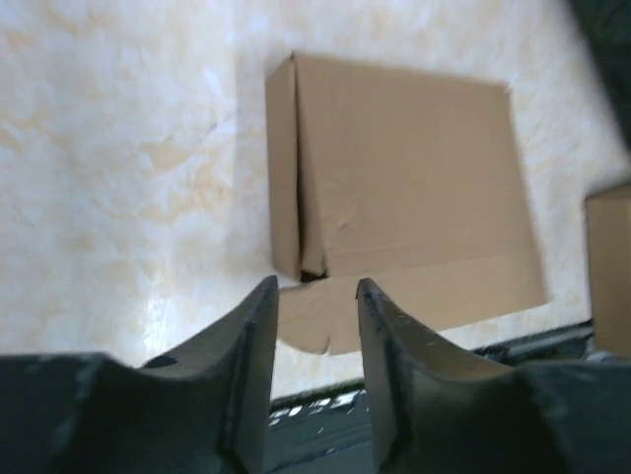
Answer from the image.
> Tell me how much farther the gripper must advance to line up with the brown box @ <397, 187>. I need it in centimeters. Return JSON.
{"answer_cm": 16.6}
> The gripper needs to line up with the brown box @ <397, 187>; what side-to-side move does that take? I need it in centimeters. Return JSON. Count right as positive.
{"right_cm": 6.4}
